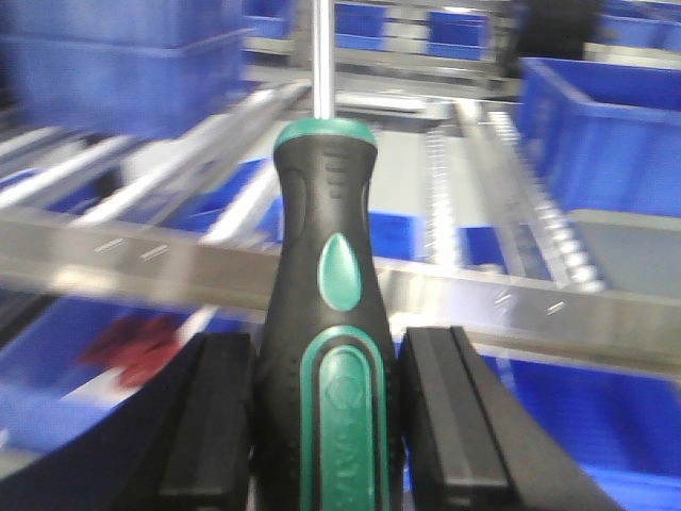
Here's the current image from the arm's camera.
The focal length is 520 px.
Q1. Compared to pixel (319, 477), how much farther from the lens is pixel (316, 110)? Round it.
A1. It's 3 inches deeper.

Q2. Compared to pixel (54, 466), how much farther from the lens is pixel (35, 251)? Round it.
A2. It's 23 inches deeper.

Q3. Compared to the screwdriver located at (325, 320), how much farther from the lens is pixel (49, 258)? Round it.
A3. It's 21 inches deeper.

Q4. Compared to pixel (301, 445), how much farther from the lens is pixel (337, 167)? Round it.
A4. It's 1 inch deeper.

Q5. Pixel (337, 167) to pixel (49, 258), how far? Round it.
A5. 25 inches or so.

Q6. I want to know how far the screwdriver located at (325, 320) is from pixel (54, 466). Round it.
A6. Around 2 inches.

